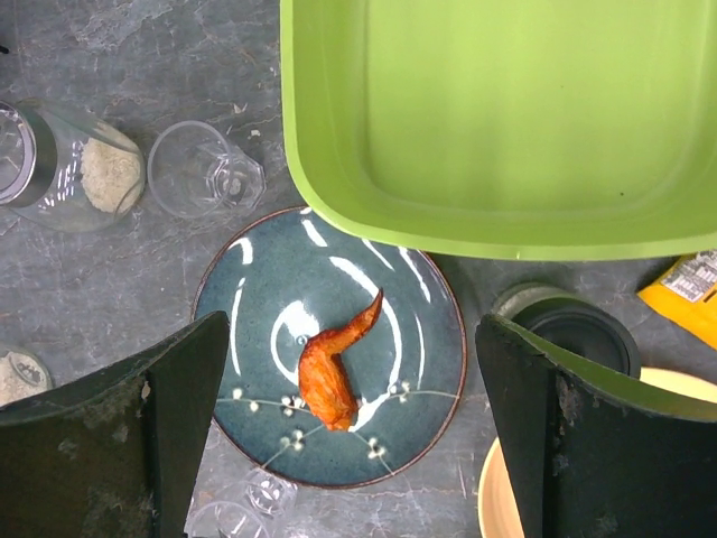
<question>Tell me if the blue plate located at 292,277 is further right than the fingers.</question>
<answer>Nope</answer>
<question>left or right of the gripper, the lime-green tub located at 527,129?</question>
<answer>Right</answer>
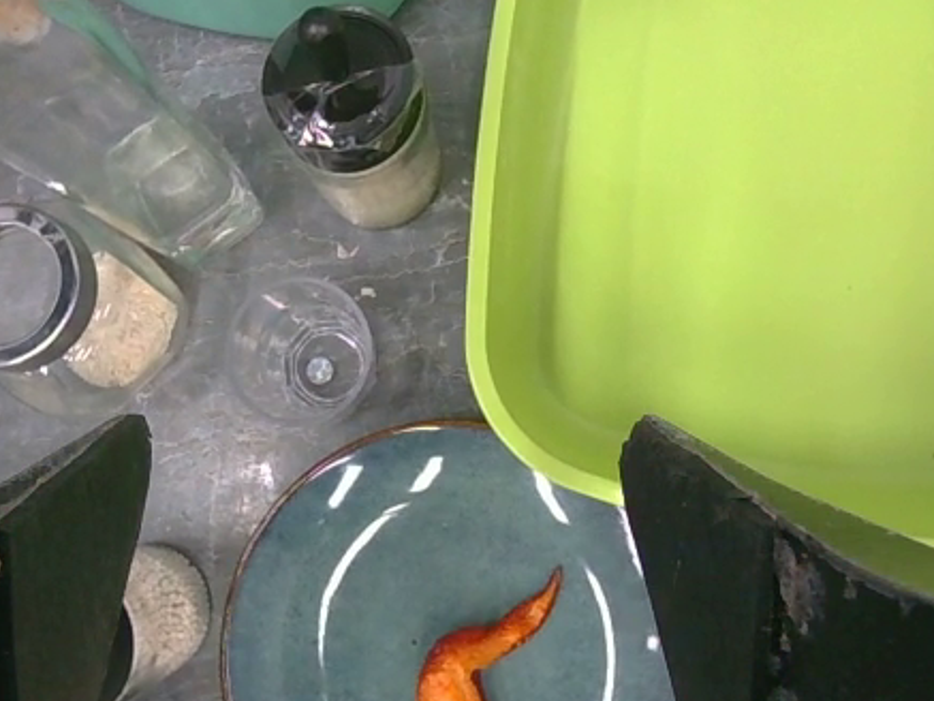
<question>Tell me if the lime-green tub located at 779,187 is further right than the fingers.</question>
<answer>Yep</answer>
<question>left or right of the gripper, the jar located at 43,298?</question>
<answer>Left</answer>
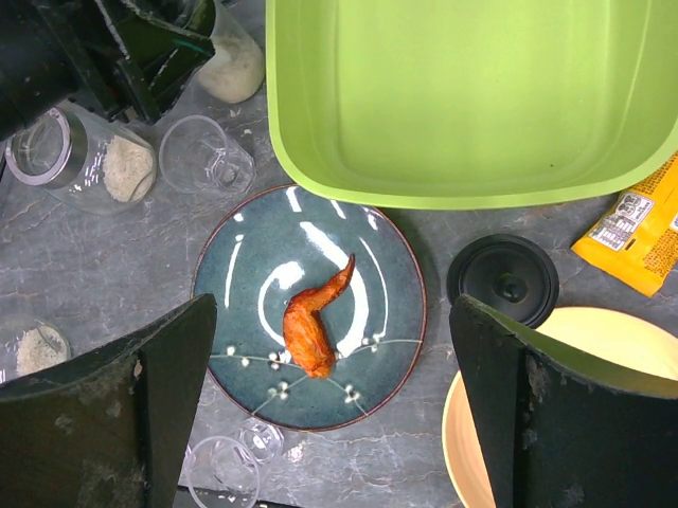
<question>Tell me if the blue plate located at 288,238 is further right than the fingers.</question>
<answer>Nope</answer>
<question>left or right of the gripper, the lime-green tub located at 456,105?</question>
<answer>Right</answer>
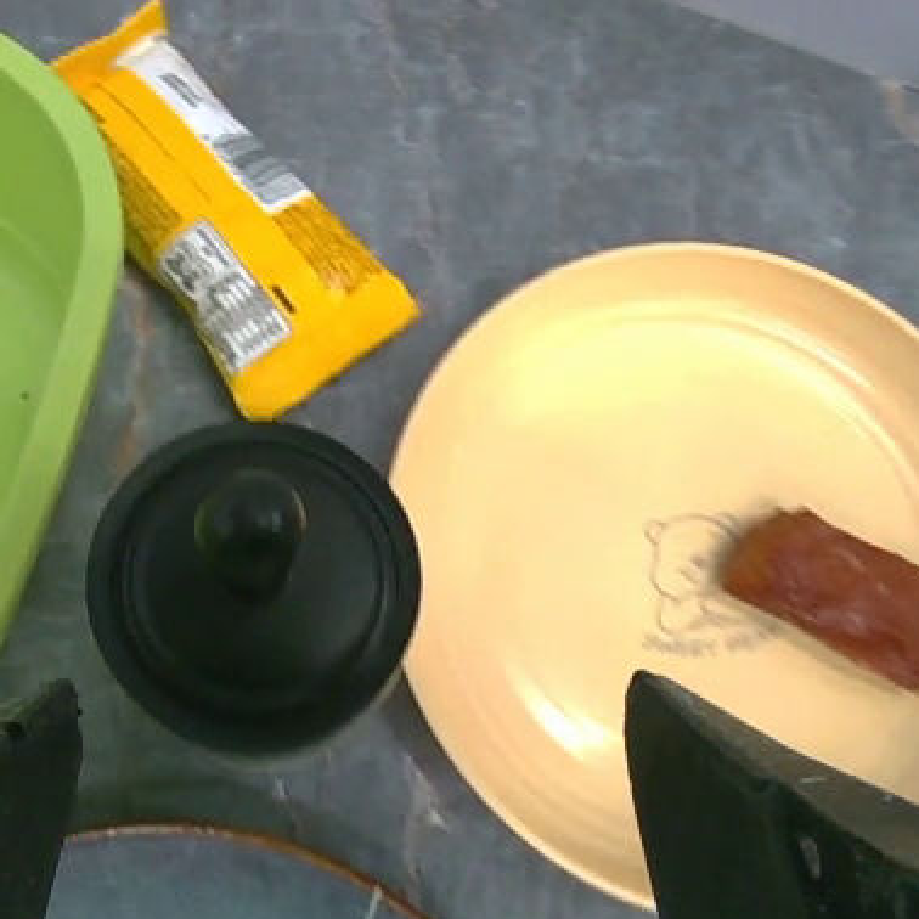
<question>Tell me if the round black lid located at 256,562 is further right than the fingers.</question>
<answer>Nope</answer>
<question>left or right of the gripper, the cream plate located at 655,397?</question>
<answer>Right</answer>
